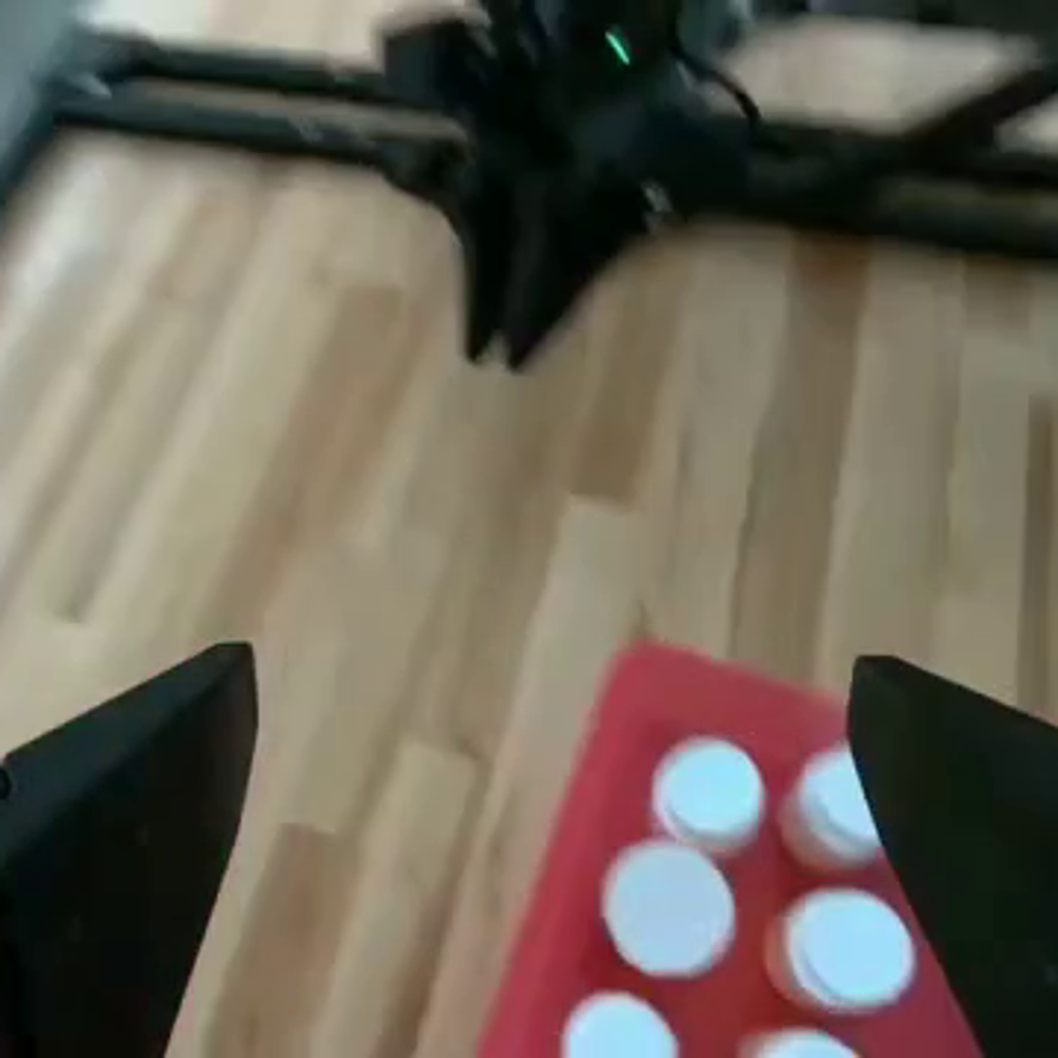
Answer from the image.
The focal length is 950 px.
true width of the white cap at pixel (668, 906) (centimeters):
5
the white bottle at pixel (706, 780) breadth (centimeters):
4
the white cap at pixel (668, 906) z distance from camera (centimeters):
34
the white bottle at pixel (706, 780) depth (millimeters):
361
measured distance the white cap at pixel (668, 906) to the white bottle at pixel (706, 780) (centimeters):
5
